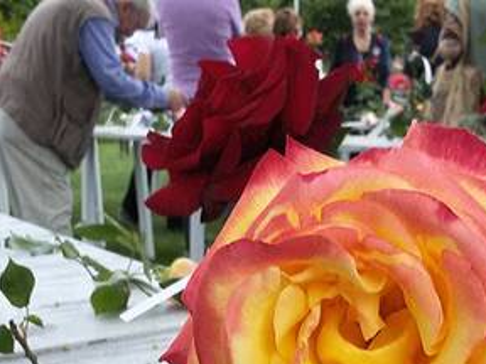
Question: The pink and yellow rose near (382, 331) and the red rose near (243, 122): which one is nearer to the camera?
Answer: the pink and yellow rose

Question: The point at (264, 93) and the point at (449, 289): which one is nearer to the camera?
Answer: the point at (449, 289)

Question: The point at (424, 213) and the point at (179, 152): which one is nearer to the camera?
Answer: the point at (424, 213)

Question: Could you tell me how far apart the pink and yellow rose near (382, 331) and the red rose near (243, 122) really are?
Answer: approx. 27.3 centimeters

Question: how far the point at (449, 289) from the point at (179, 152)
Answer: approx. 31.3 centimeters

